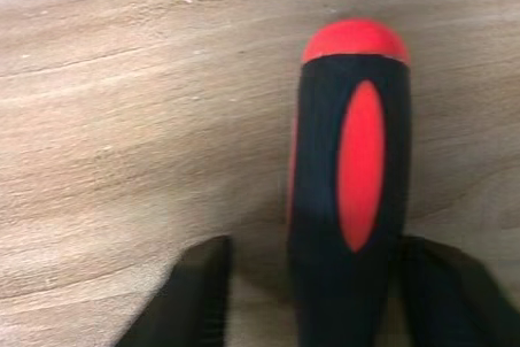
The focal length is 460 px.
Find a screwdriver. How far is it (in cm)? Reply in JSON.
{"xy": [350, 151], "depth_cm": 8.6}
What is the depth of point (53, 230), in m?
0.11
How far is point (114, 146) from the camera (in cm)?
10.6
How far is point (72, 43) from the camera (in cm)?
10.7
